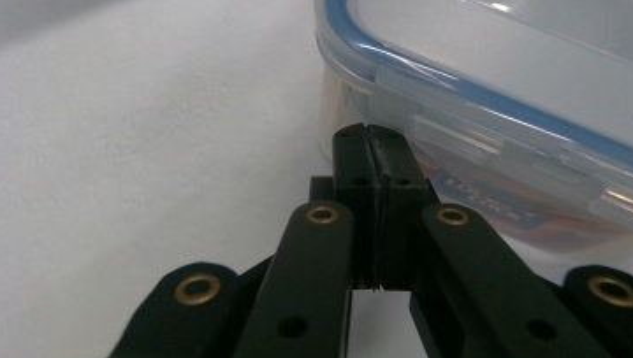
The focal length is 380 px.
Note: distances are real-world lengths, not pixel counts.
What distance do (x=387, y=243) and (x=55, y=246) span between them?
0.104 m

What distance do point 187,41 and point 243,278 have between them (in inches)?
4.81

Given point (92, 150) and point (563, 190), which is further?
point (92, 150)

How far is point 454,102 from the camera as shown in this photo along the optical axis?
9.7 centimetres

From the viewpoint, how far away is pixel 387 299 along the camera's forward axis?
12.0cm

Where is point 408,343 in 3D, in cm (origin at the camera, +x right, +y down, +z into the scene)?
(2.9, 5.2, 11.9)

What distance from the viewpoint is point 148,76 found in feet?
0.490

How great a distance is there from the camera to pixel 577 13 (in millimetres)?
183

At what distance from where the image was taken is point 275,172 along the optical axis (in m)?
0.138

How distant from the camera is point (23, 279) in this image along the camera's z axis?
119 millimetres

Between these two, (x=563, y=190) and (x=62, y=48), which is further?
(x=62, y=48)

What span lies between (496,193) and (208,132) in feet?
0.336

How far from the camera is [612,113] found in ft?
0.521

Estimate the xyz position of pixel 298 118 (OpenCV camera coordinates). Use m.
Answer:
(-0.007, -0.024, 0.148)

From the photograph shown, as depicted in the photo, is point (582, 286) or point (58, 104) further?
point (58, 104)

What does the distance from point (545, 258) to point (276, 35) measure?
13.7 cm

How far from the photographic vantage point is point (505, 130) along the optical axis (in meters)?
0.096
